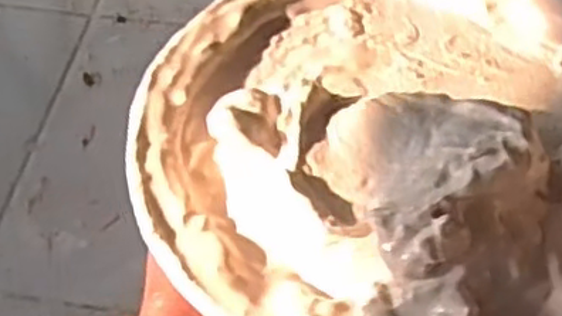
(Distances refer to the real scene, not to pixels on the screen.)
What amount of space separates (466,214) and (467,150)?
0.063 ft

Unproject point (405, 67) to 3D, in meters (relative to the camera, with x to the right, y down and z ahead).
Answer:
(0.045, -0.033, 0.308)

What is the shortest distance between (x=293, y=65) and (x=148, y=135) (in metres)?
0.06

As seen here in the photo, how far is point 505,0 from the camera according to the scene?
12.65 inches

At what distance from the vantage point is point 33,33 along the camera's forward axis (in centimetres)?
91.2

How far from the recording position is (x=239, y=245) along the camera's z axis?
262 millimetres

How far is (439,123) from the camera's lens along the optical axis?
0.860 feet

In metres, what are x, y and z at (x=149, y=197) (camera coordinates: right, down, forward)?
(-0.039, 0.012, 0.272)

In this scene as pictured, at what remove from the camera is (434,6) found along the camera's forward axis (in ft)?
1.07

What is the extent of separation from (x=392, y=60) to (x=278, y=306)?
4.31 inches

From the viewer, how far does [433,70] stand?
0.31 meters

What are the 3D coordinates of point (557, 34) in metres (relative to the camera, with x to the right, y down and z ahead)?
(0.103, -0.046, 0.309)

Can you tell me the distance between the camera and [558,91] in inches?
11.68

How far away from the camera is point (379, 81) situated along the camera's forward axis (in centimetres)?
30.5

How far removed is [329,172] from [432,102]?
41mm

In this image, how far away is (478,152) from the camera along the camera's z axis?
244 millimetres
